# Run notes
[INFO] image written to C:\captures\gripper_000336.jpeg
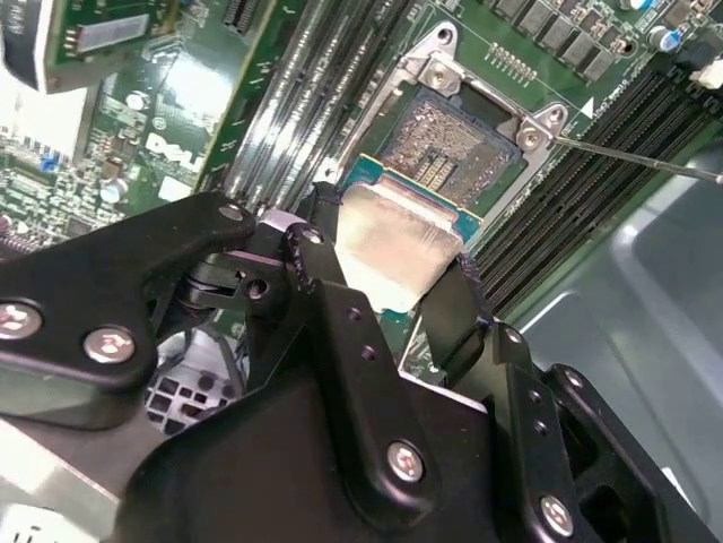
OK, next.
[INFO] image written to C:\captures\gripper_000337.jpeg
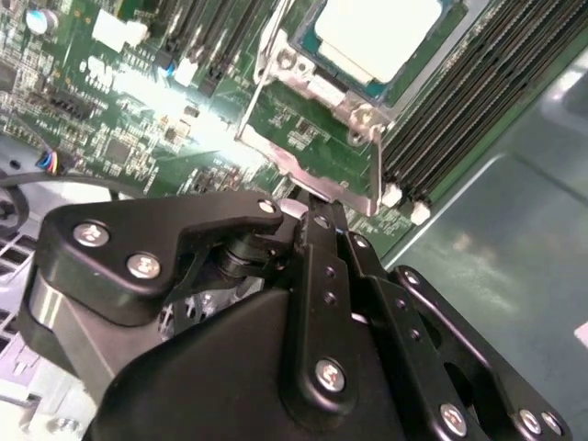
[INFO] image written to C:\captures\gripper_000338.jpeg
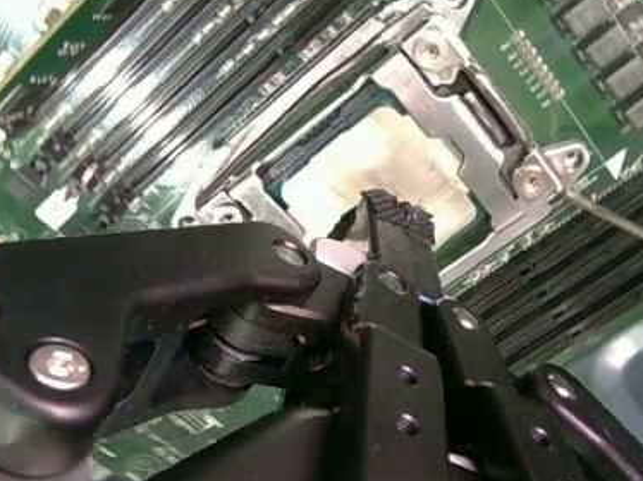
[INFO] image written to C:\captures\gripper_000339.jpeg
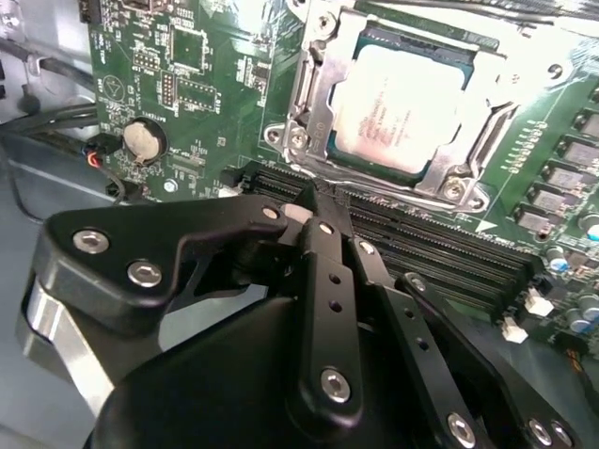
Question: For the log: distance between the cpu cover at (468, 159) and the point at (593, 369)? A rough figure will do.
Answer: about 131 mm

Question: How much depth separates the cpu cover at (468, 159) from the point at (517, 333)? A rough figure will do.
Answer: about 23 mm

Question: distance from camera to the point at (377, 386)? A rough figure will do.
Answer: about 76 mm

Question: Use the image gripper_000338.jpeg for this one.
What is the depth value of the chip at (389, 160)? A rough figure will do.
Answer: about 180 mm

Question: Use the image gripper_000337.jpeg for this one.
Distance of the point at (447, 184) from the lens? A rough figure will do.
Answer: about 201 mm

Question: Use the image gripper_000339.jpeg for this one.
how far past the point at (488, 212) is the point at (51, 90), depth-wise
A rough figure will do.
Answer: about 51 mm

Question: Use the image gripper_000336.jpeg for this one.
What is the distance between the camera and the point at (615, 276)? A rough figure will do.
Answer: about 203 mm

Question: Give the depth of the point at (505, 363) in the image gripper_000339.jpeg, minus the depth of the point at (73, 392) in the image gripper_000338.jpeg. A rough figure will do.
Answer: 29 mm

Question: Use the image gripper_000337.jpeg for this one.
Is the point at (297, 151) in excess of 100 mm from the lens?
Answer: yes

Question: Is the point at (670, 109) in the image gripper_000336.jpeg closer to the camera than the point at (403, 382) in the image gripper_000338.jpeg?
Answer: no

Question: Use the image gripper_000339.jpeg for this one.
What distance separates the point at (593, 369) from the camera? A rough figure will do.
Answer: about 184 mm

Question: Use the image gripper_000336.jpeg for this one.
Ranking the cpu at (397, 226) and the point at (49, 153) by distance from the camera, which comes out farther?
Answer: the point at (49, 153)

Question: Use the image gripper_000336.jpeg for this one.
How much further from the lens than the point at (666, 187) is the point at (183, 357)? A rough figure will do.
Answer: about 91 mm

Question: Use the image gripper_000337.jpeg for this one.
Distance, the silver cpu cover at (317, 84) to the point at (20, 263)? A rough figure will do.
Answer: about 191 mm

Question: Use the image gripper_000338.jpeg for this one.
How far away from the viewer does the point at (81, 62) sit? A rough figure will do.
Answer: about 170 mm

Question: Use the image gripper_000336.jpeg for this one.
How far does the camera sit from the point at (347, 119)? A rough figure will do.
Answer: about 182 mm

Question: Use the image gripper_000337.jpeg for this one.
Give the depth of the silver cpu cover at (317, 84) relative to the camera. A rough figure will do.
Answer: about 169 mm

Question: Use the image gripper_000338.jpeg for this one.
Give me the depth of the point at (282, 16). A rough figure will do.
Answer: about 169 mm

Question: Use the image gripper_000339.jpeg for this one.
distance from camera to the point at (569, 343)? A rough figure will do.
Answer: about 186 mm

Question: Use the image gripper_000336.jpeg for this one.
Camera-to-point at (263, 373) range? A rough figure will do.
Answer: about 96 mm

